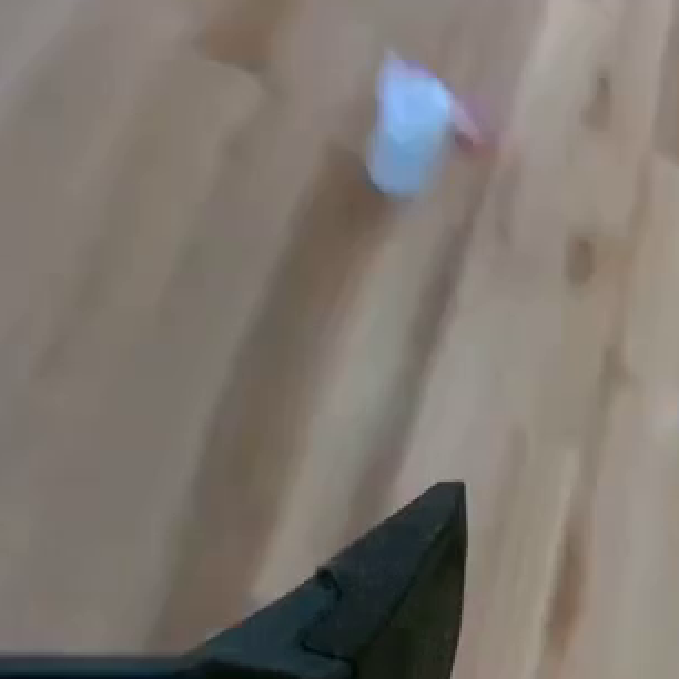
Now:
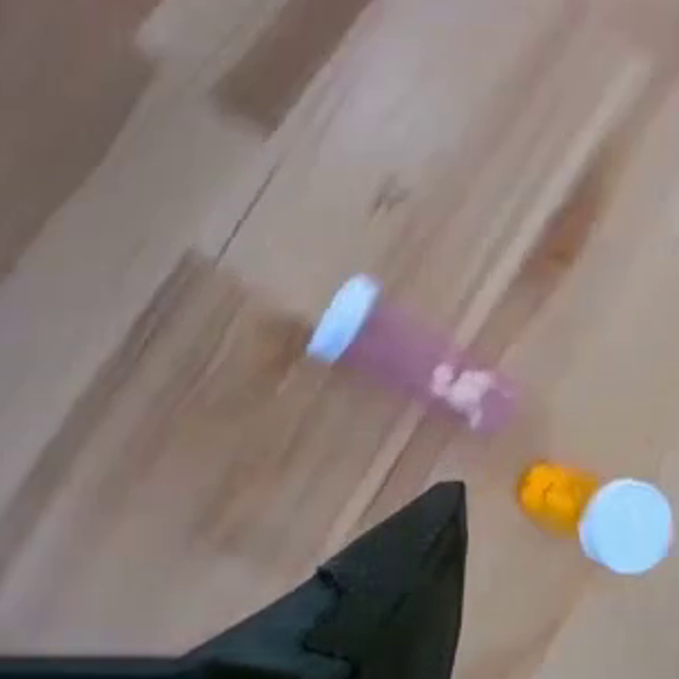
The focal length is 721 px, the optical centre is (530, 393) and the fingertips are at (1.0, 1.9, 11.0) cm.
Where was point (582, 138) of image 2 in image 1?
[553, 534]
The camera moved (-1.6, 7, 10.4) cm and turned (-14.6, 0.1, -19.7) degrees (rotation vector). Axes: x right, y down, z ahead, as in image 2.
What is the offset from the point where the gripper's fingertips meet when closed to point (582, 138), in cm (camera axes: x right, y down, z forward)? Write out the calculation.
Match in image 1: (553, 534)
Lens distortion: small
Corrected for the turn = (553, 534) rotated by (14.6, -0.1, 19.7) degrees = (534, 351)
Shift in y = 351 - 138 = 213 px
Pixels from centre = 351 - 393 = -42 px
Depth = (focal length * move down - pixels from centre * move ahead) / shift = (721 * 7 - (-42) * 10.4) / 213 = (5047 - (-436.8)) / 213 = 5483.8 / 213 = 25.7 cm
Right of the camera = (x - centre x) * depth / focal length = (582 - 530) * 25.7 / 721 = 1.9 cm
Down from the camera = (y - centre y) * depth / focal length = (138 - 393) * 25.7 / 721 = -9.1 cm
From the fingertips = (right, down, depth) - fingertips = (1.9, -9.1, 25.7) - (1.0, 1.9, 11.0) = (0.9, -11.0, 14.7) cm
Would the fingertips close on that exact spot? no
